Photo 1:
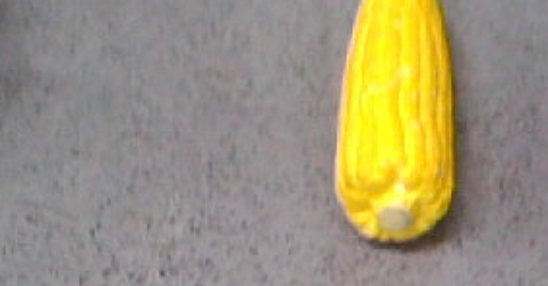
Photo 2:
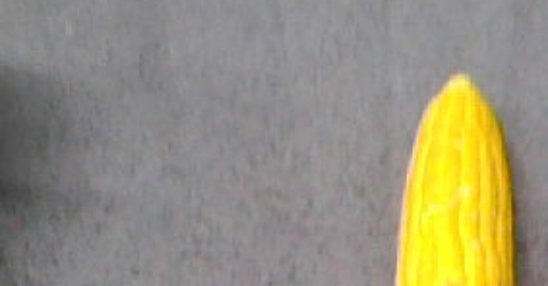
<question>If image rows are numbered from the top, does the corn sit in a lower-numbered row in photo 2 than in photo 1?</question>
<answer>no</answer>
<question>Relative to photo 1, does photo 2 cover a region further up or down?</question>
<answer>up</answer>
